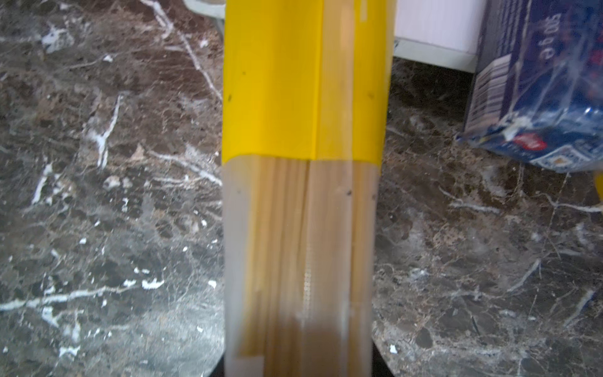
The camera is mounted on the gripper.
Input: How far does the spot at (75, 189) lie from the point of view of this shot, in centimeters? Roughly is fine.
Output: 21 centimeters.
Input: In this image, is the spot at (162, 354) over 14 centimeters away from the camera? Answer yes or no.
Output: Yes.
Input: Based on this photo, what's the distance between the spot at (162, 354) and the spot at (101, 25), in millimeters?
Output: 318 millimeters.
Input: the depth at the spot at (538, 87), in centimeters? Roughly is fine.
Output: 11 centimeters.
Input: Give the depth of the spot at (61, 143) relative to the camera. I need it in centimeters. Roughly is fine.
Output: 21 centimeters.
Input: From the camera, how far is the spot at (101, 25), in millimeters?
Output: 223 millimeters.
